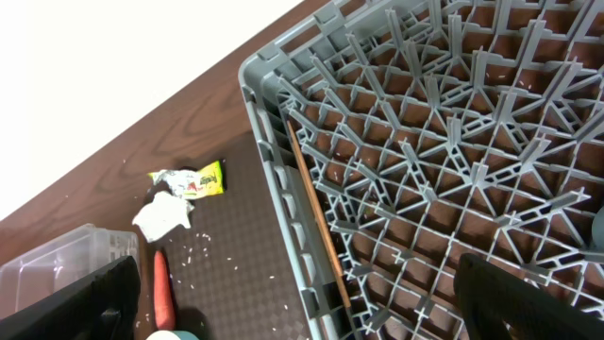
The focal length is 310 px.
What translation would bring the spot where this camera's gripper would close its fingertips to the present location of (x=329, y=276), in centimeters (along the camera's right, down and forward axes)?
(3.9, 10.0, 28.7)

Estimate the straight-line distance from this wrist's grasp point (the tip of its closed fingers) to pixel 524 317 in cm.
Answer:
5.7

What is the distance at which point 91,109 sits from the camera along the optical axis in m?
0.626

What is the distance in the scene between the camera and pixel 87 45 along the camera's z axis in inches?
19.80

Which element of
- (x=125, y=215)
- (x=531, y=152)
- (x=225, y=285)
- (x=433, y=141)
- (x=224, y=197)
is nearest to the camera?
(x=531, y=152)

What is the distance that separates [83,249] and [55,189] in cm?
27.8

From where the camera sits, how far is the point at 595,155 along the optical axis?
1.020ft

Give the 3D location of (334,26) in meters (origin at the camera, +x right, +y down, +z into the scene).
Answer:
(0.050, -0.198, 0.428)

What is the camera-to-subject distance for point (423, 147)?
15.33 inches

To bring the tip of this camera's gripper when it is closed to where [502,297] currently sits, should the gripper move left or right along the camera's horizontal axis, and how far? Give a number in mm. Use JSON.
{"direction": "right", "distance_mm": 48}

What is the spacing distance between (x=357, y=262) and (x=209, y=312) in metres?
0.264

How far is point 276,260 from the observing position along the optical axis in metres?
0.459

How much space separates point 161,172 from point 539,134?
556mm

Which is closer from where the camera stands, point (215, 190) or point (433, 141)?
point (433, 141)

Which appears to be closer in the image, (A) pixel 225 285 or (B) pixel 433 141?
(B) pixel 433 141

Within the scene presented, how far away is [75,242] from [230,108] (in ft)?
1.323

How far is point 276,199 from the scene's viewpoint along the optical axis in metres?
0.370

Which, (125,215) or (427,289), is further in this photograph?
(125,215)

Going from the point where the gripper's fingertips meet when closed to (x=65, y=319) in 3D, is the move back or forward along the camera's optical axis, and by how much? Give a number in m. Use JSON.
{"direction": "back", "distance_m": 0.034}

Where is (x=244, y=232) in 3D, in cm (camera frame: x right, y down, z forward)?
(-8.8, 10.4, 49.5)

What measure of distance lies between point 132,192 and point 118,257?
5.98 inches

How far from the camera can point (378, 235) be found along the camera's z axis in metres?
0.395

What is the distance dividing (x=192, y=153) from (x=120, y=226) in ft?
0.779

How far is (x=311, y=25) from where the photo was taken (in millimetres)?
415

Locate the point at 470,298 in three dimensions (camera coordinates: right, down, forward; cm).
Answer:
(4.8, 3.7, 8.6)

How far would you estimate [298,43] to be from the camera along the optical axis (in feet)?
1.455

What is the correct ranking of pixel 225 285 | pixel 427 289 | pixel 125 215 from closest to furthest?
pixel 427 289, pixel 225 285, pixel 125 215
